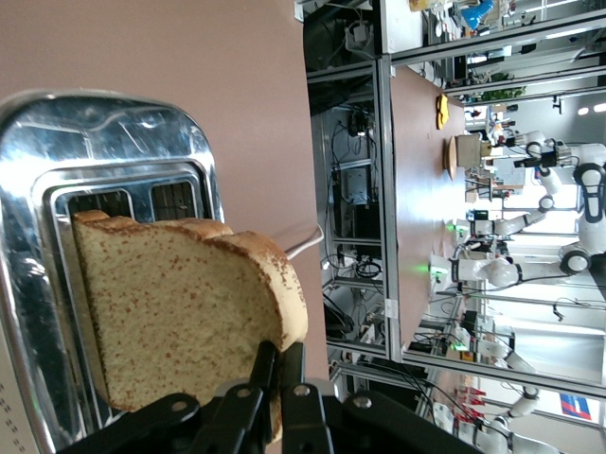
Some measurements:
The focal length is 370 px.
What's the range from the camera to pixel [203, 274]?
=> Around 16.3 cm.
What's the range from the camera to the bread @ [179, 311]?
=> Around 17.4 cm.
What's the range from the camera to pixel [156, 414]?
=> Around 10.4 cm.
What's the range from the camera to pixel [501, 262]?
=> Around 178.4 cm.
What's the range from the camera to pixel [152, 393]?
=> Around 19.2 cm.
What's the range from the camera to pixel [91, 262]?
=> Around 18.8 cm.
